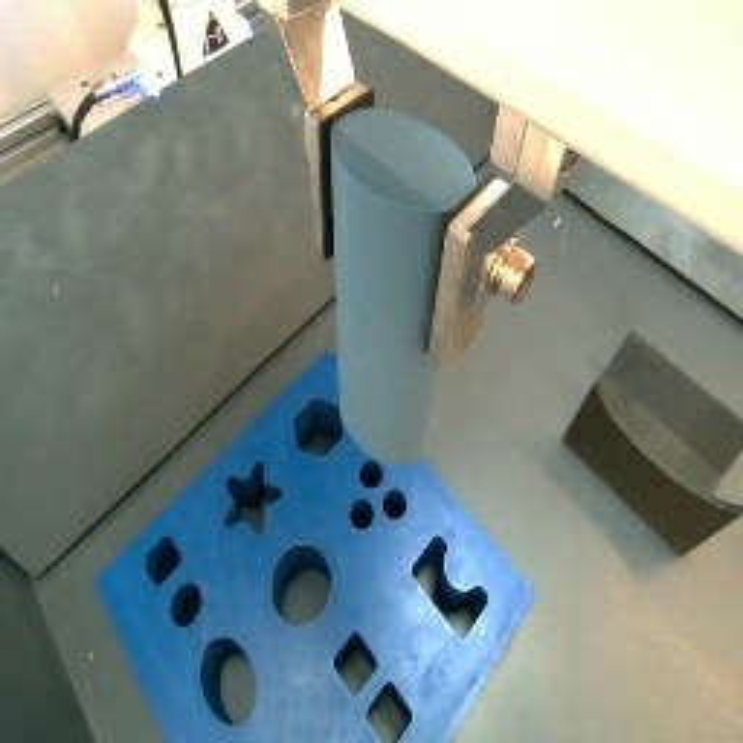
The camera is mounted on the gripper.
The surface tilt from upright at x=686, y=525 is 2°.
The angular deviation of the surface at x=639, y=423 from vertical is 66°.
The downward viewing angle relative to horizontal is 56°.
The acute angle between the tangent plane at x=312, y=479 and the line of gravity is 90°.
